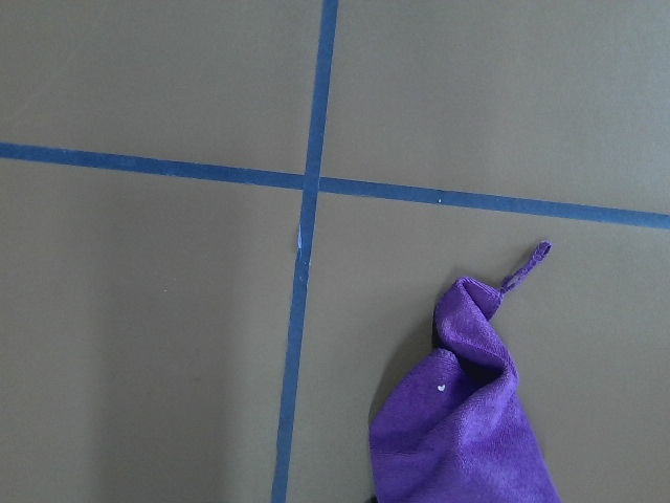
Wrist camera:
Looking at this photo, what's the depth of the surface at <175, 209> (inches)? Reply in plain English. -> Looks like 12.5 inches.
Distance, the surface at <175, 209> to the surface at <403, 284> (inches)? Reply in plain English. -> I'd say 6.3 inches.
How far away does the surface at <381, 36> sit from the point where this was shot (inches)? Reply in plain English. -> It's about 12.6 inches away.
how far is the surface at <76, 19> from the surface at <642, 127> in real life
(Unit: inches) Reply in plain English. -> About 15.1 inches, straight-line.
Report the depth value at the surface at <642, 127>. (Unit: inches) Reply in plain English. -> 13.1 inches.
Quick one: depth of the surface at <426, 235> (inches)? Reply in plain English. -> Maybe 12.9 inches.
